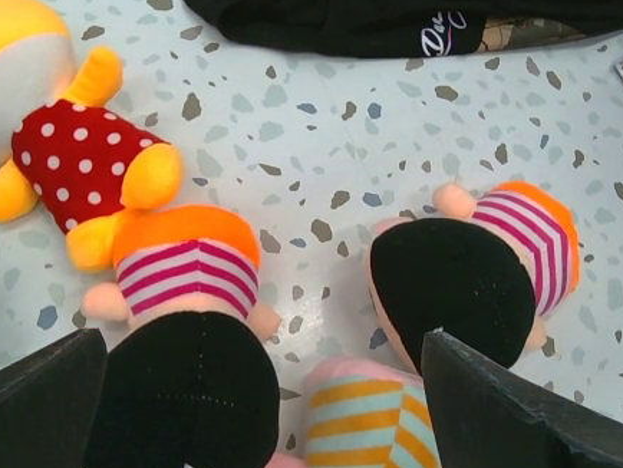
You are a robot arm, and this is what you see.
### Under 0.22 meters from the camera, the point at <510, 362>? Write 1 for yes and 0 for no.
0

### Check if the point at <386, 300> is closer to camera than the point at <244, 161>. Write 1 for yes and 0 for no.
1

### What is the Euclidean distance between the point at <118, 165> and the point at <396, 333>? (Unit: m) Roughly is fine.
0.20 meters

### How far is the point at <118, 165> from me, looking through this camera? (Unit: m) Roughly is fine.
0.34 meters

### Checking: how far is the point at <349, 425> from my camera right now? (Unit: m) Roughly is fine.
0.31 meters

### From where this photo was taken, how far away is the point at <396, 333>? (Unit: m) Roughly is fine.
0.34 meters

### What's the camera depth reading for the point at <62, 315>? (Unit: m) Roughly is fine.
0.36 meters

